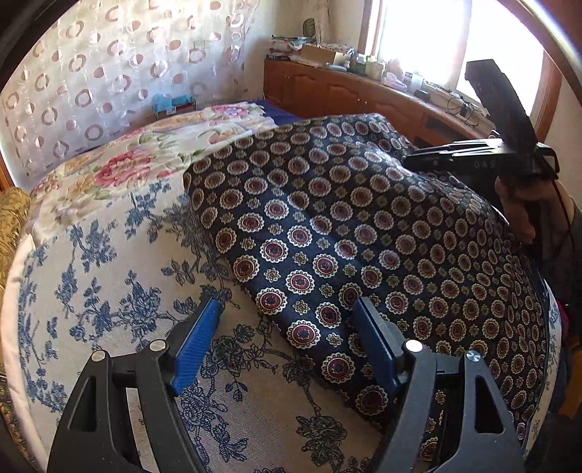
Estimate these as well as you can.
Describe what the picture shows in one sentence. A gripper with blue-tipped fingers is at a dark cloth with a round dotted pattern on a bed with floral bedding, while another gripper is at the cloth's far side.
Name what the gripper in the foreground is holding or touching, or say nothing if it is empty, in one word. Fabric
How far is the spot at x=467, y=265 from where the picture was taken? [cm] 13.1
please estimate depth for the spot at x=217, y=410
[cm] 8.7
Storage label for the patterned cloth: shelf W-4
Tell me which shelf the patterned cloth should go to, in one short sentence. The patterned cloth should go to shelf W-4.
Could you check if the spot at x=102, y=276 is closer to the camera than 30 cm? Write 1 for yes and 0 for no. 1
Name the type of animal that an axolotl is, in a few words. An amphibian, a kind of salamander
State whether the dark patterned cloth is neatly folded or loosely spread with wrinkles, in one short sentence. The dark cloth is loosely spread with wrinkles.
Camera-to-spot at x=261, y=264 range? [cm] 12.3
